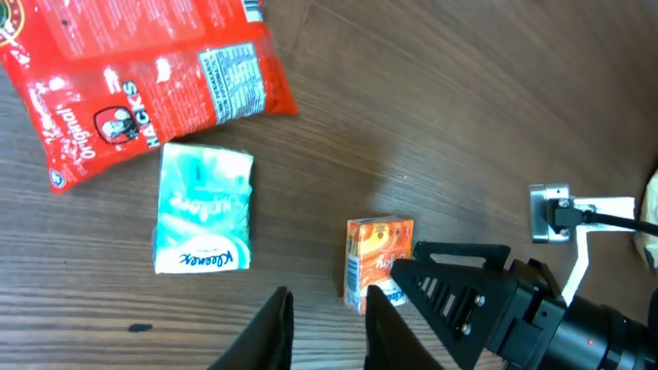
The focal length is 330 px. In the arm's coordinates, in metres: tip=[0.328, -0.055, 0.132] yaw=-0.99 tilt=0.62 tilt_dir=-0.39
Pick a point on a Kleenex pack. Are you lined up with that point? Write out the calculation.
Kleenex pack: at (202, 231)
Where the gripper would land if lowered vertically: (227, 222)
Gap right in the image ≈ -0.014 m
Gap up in the image ≈ -0.004 m
Image right, in the arm's axes = (cos(yaw), sin(yaw)) = (cos(-0.99), sin(-0.99)) = (0.549, -0.836)
Image up, in the arm's axes = (-sin(yaw), cos(yaw)) = (0.836, 0.549)
Move = gap right × image right + gap up × image up = -0.014 × (0.549, -0.836) + (-0.004) × (0.836, 0.549) = (-0.011, 0.010) m
Target = tip + move = (0.328, -0.055) + (-0.011, 0.010) = (0.317, -0.045) m
Length of the move = √((-0.011)² + 0.010²) = 0.015 m
Lined up (within 0.02 m)? 0.015 < 0.02, so yes
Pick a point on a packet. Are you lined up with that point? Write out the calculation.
Packet: at (380, 236)
Where the gripper would land if lowered vertically: (227, 222)
Gap right in the image ≈ 0.119 m
Gap up in the image ≈ -0.026 m
Image right, in the arm's axes = (cos(yaw), sin(yaw)) = (cos(-0.99), sin(-0.99)) = (0.549, -0.836)
Image up, in the arm's axes = (-sin(yaw), cos(yaw)) = (0.836, 0.549)
Move = gap right × image right + gap up × image up = 0.119 × (0.549, -0.836) + (-0.026) × (0.836, 0.549) = (0.044, -0.114) m
Target = tip + move = (0.328, -0.055) + (0.044, -0.114) = (0.372, -0.169) m
Length of the move = √(0.044² + (-0.114)²) = 0.122 m
Lined up (within 0.02 m)? 0.122 ≥ 0.02, so no
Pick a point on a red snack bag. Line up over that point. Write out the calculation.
Red snack bag: at (136, 72)
Where the gripper would land if lowered vertically: (227, 222)
Gap right in the image ≈ -0.042 m
Gap up in the image ≈ 0.079 m
Image right, in the arm's axes = (cos(yaw), sin(yaw)) = (cos(-0.99), sin(-0.99)) = (0.549, -0.836)
Image up, in the arm's axes = (-sin(yaw), cos(yaw)) = (0.836, 0.549)
Move = gap right × image right + gap up × image up = -0.042 × (0.549, -0.836) + 0.079 × (0.836, 0.549) = (0.043, 0.078) m
Target = tip + move = (0.328, -0.055) + (0.043, 0.078) = (0.371, 0.023) m
Length of the move = √(0.043² + 0.078²) = 0.089 m
Lined up already (within 0.02 m)? 0.089 ≥ 0.02, so no
